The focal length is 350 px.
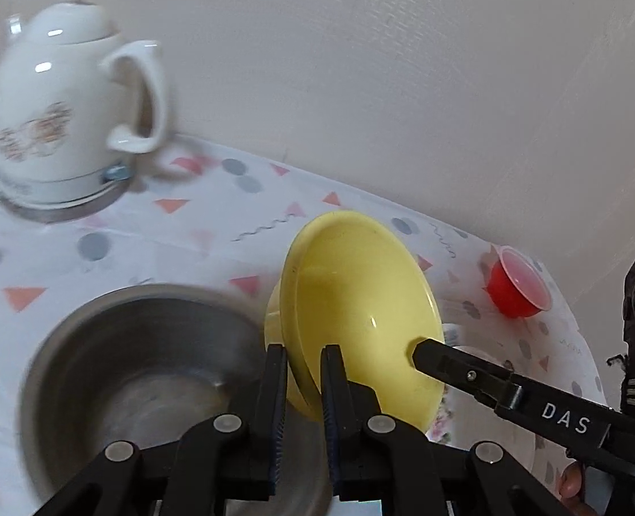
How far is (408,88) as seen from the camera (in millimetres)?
390

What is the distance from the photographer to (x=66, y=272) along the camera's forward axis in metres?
0.223

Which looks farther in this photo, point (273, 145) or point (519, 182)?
point (519, 182)

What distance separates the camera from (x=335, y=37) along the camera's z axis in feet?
1.093

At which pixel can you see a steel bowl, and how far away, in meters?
(144, 378), 0.205 meters

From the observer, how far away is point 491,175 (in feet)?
1.683

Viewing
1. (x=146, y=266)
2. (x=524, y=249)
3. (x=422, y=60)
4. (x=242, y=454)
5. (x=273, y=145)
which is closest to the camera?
(x=242, y=454)

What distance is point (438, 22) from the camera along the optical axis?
0.323 meters

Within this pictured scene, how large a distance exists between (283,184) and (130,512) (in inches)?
15.31

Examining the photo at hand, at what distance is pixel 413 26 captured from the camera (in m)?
0.327

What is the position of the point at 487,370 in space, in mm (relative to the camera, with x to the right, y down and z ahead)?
(78, 51, 142)

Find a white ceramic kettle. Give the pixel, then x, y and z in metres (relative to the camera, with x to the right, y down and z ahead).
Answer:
(70,103), at (-0.176, -0.112, 0.189)

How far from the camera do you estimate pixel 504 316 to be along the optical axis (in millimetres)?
446

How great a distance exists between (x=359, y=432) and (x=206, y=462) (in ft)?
0.115

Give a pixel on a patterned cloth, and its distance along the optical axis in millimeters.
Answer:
(190,229), 307 millimeters

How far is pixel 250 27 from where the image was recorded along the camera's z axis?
1.019ft

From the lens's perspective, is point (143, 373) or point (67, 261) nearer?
point (143, 373)

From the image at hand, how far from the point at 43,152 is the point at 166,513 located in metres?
0.267

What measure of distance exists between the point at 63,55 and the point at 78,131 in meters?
0.063

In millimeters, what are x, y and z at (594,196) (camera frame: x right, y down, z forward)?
(608, -135, 583)

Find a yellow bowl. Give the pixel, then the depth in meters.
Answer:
[356, 304], 0.204 meters
